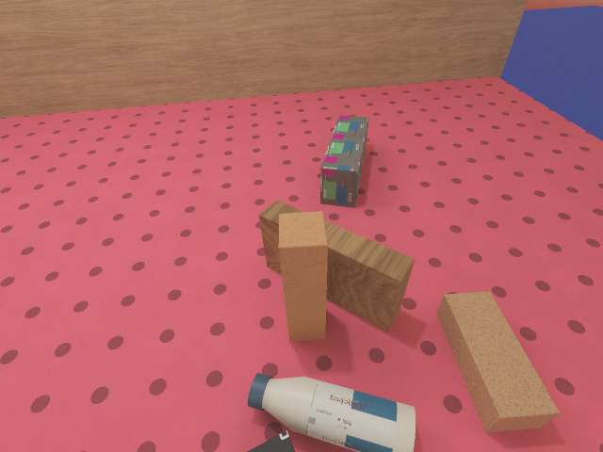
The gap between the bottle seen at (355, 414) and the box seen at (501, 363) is 6.6 centimeters.
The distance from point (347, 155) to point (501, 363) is 34.2 centimeters.
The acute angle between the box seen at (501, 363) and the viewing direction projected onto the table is 2°.
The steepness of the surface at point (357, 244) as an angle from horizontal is 0°.
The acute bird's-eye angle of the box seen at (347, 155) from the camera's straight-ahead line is 15°.
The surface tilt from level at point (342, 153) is 0°.
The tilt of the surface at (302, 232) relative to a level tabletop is 0°.
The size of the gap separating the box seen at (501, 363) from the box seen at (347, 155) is 21.1 centimeters.
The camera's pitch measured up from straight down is 47°.
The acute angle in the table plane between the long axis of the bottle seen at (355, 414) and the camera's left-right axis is 16°.
